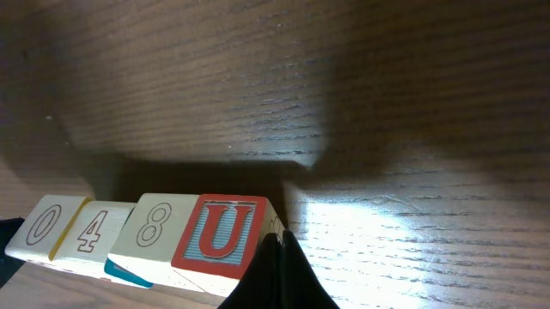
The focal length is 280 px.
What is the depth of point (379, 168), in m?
0.101
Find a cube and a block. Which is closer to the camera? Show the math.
Cube: at (33, 245), depth ≈ 12.2 cm
Block: at (232, 220), depth ≈ 9.7 cm
Comparison: 9.7 < 12.2
Closer to the camera: block
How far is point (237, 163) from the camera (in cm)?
12.1
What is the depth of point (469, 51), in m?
0.082
